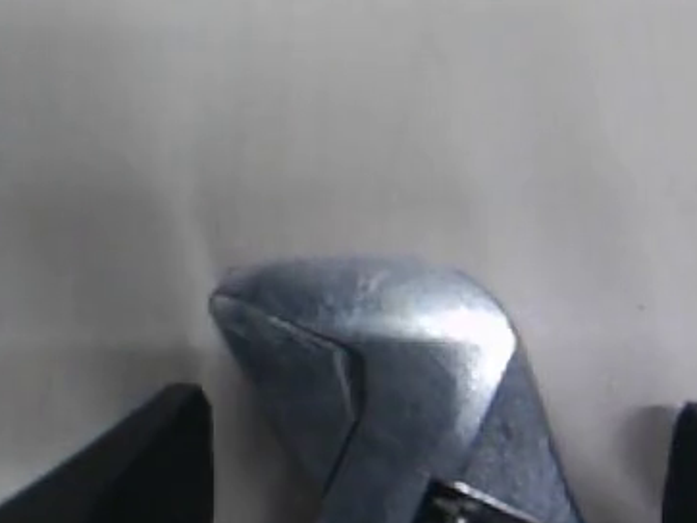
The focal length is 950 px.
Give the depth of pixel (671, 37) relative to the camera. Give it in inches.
5.3 in.
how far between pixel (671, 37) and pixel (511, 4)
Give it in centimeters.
2.4 cm.
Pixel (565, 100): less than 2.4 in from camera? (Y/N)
N.
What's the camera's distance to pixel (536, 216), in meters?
0.132 m.
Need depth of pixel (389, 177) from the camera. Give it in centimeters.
13.4 cm.
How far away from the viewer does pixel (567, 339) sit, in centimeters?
12.9 cm.
